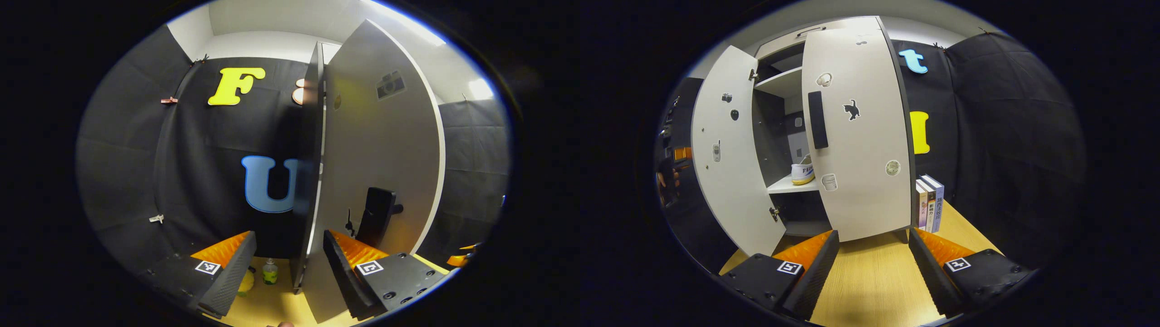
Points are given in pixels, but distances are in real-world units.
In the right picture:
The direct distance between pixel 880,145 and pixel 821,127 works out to 154 mm.
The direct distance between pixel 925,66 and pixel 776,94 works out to 967 mm.
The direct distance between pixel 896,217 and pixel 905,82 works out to 861 mm.
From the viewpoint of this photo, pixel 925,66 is 732 mm away.
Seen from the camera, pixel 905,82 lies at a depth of 751 mm.
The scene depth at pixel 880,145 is 367 mm.
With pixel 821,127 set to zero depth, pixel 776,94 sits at 162 mm.
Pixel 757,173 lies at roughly 364 mm from the camera.
